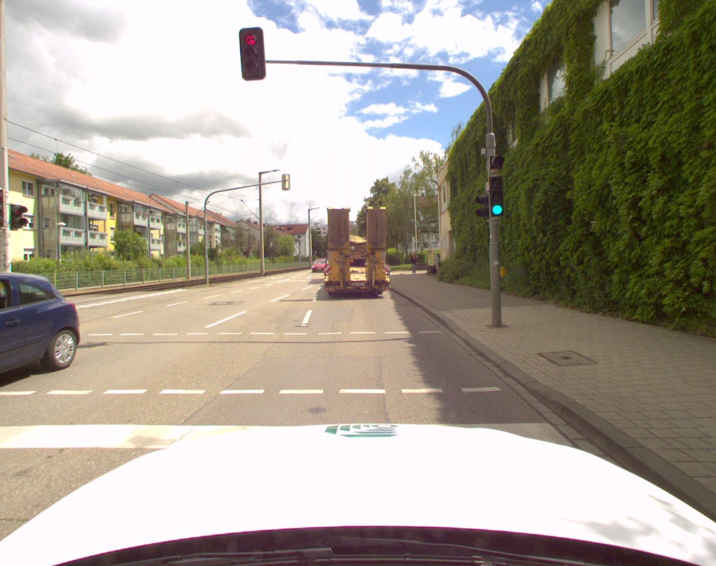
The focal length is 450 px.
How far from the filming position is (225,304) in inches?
631

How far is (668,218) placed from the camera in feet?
26.3

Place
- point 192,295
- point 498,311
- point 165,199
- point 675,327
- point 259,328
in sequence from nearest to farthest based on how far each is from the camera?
1. point 675,327
2. point 259,328
3. point 498,311
4. point 192,295
5. point 165,199

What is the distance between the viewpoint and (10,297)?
20.2 ft

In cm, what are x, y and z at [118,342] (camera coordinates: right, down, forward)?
(-468, 114, 879)

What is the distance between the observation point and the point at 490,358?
671 centimetres

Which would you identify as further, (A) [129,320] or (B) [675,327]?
(A) [129,320]

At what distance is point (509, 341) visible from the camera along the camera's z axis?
7767mm

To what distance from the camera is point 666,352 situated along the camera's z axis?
6.13 meters

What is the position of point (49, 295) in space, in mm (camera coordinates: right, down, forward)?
(-4405, 174, 6374)

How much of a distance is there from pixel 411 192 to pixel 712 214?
138 ft

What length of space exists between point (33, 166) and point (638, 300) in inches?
1832

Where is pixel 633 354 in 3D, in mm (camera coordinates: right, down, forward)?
(3776, 956, 6204)

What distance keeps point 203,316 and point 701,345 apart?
1114cm

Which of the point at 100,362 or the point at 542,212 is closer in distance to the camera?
the point at 100,362

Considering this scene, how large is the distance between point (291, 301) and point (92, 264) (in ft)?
72.8

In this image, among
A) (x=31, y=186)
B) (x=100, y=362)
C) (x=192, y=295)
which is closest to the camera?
(x=100, y=362)

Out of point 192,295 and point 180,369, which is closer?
point 180,369

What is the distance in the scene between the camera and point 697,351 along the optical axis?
20.1 ft

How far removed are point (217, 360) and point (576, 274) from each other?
8.73m

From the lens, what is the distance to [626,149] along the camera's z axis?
852 cm

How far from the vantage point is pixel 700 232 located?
691 cm

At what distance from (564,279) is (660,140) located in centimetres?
472
